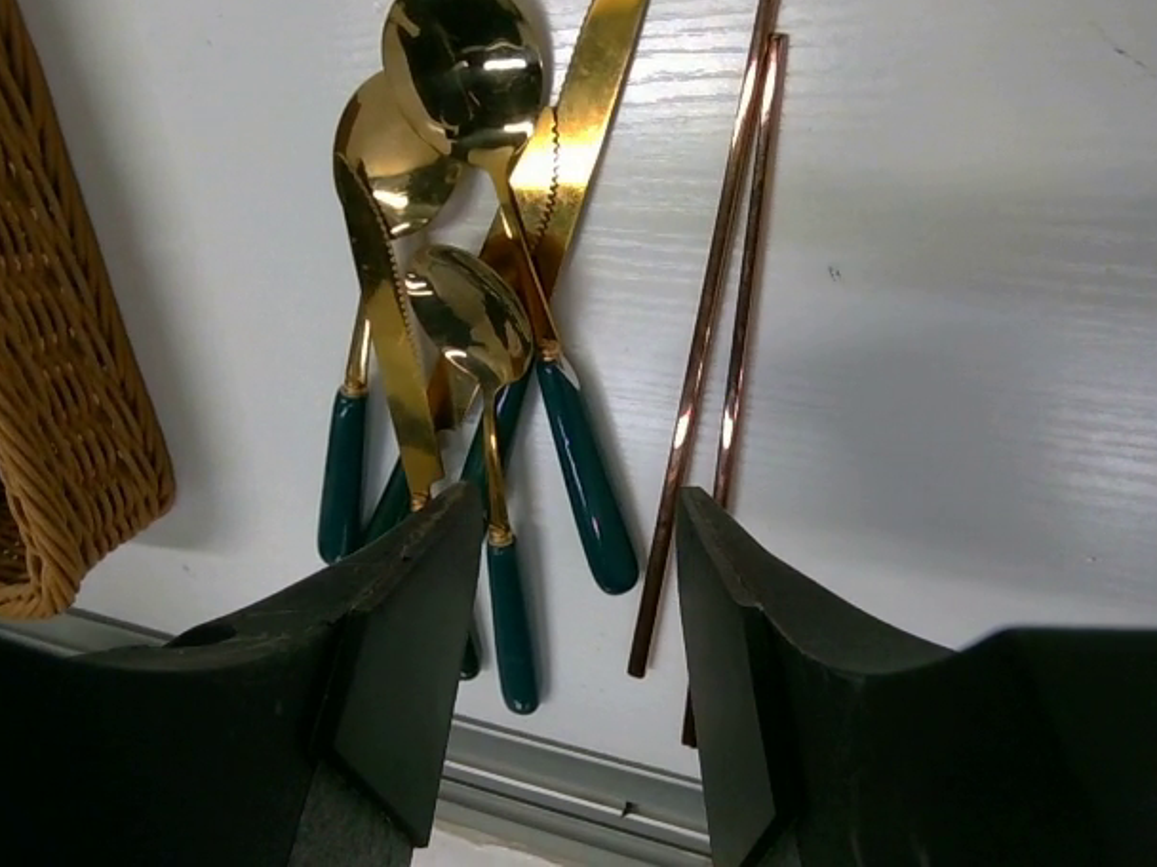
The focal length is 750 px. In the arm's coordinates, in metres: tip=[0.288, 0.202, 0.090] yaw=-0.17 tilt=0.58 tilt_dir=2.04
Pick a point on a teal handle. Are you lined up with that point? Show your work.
Teal handle: pixel (594, 500)
Where the gripper would land: (680, 376)
Offset right in the image ≈ -0.023 m
Offset up in the image ≈ -0.043 m
Image right, in the arm's axes = (cos(yaw), sin(yaw)) = (cos(-0.17), sin(-0.17)) = (0.986, -0.169)
Image up, in the arm's axes = (-sin(yaw), cos(yaw)) = (0.169, 0.986)
Move = offset right × image right + offset up × image up = -0.023 × (0.986, -0.169) + (-0.043) × (0.169, 0.986) = (-0.030, -0.039) m
Goal = tip + move = (0.288, 0.202) + (-0.030, -0.039) = (0.258, 0.163) m
Distance to move = √((-0.030)² + (-0.039)²) = 0.049 m
Lined up (within 0.02 m)? 0.049 ≥ 0.02, so no
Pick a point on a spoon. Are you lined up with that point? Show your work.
Spoon: pixel (467, 310)
Where the gripper would land: (680, 376)
Offset right in the image ≈ -0.050 m
Offset up in the image ≈ 0.021 m
Image right, in the arm's axes = (cos(yaw), sin(yaw)) = (cos(-0.17), sin(-0.17)) = (0.986, -0.169)
Image up, in the arm's axes = (-sin(yaw), cos(yaw)) = (0.169, 0.986)
Move = offset right × image right + offset up × image up = -0.050 × (0.986, -0.169) + 0.021 × (0.169, 0.986) = (-0.046, 0.029) m
Goal = tip + move = (0.288, 0.202) + (-0.046, 0.029) = (0.242, 0.231) m
Distance to move = √((-0.046)² + 0.029²) = 0.054 m
Lined up (within 0.02 m)? 0.054 ≥ 0.02, so no
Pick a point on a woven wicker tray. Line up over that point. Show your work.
Woven wicker tray: pixel (75, 459)
Where the gripper would land: (680, 376)
Offset right in the image ≈ -0.209 m
Offset up in the image ≈ -0.047 m
Image right, in the arm's axes = (cos(yaw), sin(yaw)) = (cos(-0.17), sin(-0.17)) = (0.986, -0.169)
Image up, in the arm's axes = (-sin(yaw), cos(yaw)) = (0.169, 0.986)
Move = offset right × image right + offset up × image up = -0.209 × (0.986, -0.169) + (-0.047) × (0.169, 0.986) = (-0.214, -0.011) m
Goal = tip + move = (0.288, 0.202) + (-0.214, -0.011) = (0.074, 0.191) m
Distance to move = √((-0.214)² + (-0.011)²) = 0.214 m
Lined up to begin with (within 0.02 m)? 0.214 ≥ 0.02, so no
